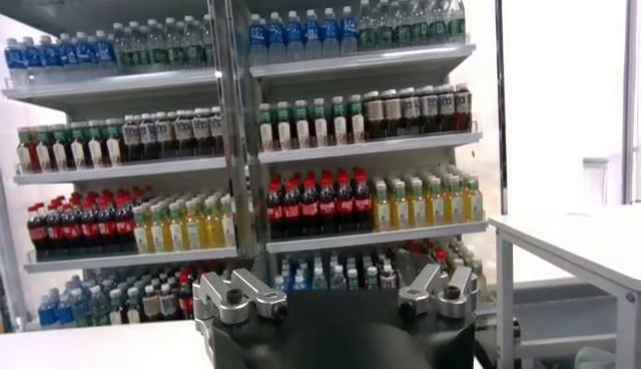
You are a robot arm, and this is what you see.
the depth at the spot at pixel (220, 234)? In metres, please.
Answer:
1.34 meters.
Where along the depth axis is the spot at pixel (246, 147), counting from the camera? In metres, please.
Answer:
1.20 meters.
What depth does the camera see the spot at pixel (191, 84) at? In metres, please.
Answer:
1.34 meters.
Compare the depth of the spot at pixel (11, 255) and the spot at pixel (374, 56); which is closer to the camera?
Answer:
The spot at pixel (374, 56).
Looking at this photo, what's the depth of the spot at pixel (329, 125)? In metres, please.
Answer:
1.33 meters.
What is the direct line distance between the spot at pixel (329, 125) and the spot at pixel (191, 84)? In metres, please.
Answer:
0.58 meters.
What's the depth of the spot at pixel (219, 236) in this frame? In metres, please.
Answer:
1.34 meters.
